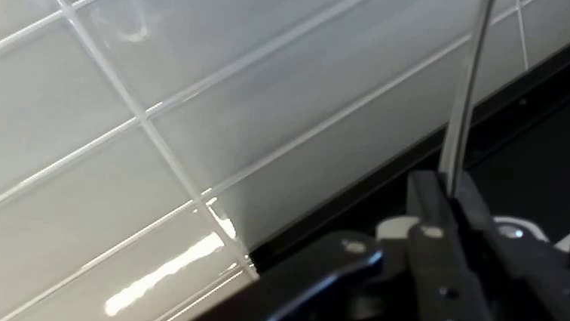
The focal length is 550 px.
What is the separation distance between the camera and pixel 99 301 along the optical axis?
1.810 feet

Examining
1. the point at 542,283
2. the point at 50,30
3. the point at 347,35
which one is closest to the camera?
the point at 542,283

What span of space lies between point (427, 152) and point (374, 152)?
61 mm

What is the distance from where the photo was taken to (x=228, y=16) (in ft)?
1.541

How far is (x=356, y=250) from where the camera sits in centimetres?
11.7

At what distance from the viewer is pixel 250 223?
58.0 cm

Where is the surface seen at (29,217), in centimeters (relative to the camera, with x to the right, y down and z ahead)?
(-21.2, 4.7, 48.6)

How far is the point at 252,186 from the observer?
560mm

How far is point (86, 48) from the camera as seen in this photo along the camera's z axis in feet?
1.444

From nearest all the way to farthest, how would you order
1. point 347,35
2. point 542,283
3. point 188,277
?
point 542,283, point 347,35, point 188,277

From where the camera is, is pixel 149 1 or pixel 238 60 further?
pixel 238 60

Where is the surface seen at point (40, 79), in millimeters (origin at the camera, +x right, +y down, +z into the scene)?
(-184, -61, 438)

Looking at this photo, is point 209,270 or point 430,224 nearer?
point 430,224

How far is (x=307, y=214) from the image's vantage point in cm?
60.0

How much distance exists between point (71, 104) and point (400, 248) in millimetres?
387

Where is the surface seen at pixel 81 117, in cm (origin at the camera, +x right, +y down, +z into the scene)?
(-16.3, -3.5, 46.3)

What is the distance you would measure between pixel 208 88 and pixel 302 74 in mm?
90

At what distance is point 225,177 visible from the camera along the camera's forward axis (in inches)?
21.39

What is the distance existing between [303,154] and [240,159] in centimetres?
6.6

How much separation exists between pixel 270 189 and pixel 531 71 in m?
0.340

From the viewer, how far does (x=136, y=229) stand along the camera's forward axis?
1.741ft

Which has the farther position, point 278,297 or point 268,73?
point 268,73

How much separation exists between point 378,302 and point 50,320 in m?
0.495
